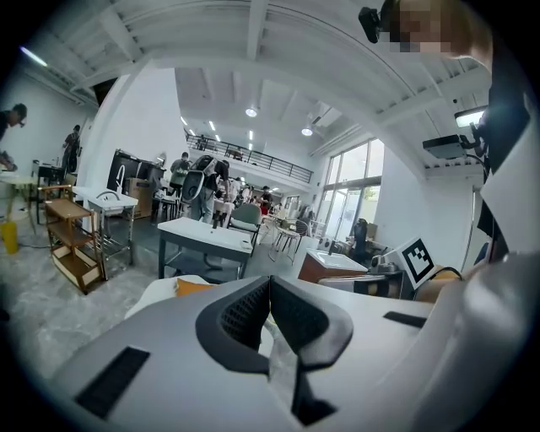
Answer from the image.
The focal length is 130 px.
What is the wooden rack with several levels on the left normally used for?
It is normally used for storing or displaying things on its shelves.
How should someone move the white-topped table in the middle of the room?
Clear anything off the top first, then lift it by its frame from both ends rather than dragging it.
Which one is less deep in the scene, the point at (219, 149) or the spot located at (193, 287)?
the spot located at (193, 287)
how far away is the point at (324, 160) from the camera in this shot
No need to be exact.
21 ft
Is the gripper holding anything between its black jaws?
It doesn't appear to be holding anything, as the tips of its black jaws look closed together with nothing clearly gripped between them.
How far does the point at (164, 139) lie from the point of view of this shot? No need to be exact.
9 ft
